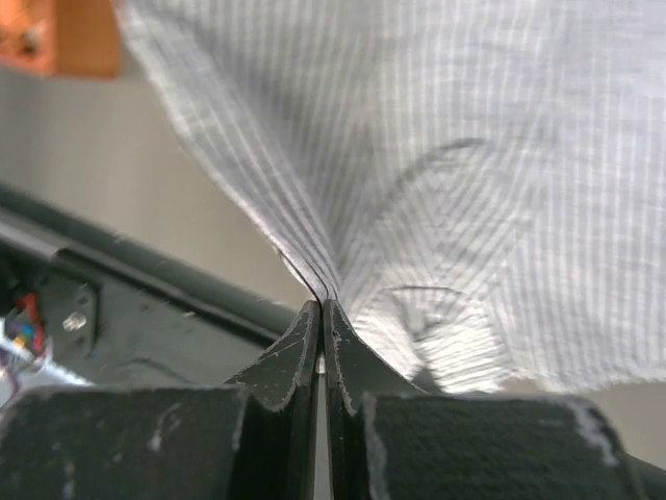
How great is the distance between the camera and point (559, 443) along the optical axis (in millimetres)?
32

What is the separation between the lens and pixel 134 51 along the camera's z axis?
25.3 cm

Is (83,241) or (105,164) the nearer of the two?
(105,164)

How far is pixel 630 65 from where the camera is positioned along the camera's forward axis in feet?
0.61

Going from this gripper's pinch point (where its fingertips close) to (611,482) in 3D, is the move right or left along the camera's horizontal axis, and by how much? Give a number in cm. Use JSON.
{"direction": "right", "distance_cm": 2.5}

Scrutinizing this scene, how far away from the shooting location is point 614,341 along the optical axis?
0.744ft

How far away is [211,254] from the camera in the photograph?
11.30 inches

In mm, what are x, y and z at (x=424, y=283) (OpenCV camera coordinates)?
(55, 18, 249)

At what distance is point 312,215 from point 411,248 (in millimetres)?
95

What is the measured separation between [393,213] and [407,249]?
0.02 meters

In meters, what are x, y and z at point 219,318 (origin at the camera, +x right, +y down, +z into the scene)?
(-0.087, 0.049, 0.311)

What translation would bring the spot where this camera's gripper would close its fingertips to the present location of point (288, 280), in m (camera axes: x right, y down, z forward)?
(-0.026, -0.002, 0.127)

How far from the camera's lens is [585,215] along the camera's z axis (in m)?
0.21

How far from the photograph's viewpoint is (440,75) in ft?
0.69

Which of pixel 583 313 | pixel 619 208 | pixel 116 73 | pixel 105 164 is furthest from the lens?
pixel 105 164

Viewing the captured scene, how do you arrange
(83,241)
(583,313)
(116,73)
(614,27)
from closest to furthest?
1. (614,27)
2. (583,313)
3. (116,73)
4. (83,241)

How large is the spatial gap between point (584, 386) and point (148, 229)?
306 mm

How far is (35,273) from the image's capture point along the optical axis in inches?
13.15

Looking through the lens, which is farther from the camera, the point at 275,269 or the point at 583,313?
the point at 275,269

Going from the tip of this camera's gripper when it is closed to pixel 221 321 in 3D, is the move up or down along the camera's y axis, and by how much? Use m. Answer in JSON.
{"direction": "down", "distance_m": 0.031}

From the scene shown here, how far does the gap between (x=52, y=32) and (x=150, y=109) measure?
0.205ft

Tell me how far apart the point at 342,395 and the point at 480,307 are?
0.19m

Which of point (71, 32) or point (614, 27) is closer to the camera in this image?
point (614, 27)

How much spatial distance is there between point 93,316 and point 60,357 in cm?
7.2

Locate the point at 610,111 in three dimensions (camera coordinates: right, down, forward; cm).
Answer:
(13.3, -6.8, 19.3)

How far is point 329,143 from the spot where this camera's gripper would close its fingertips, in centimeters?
11.7

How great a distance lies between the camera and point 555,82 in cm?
19.6
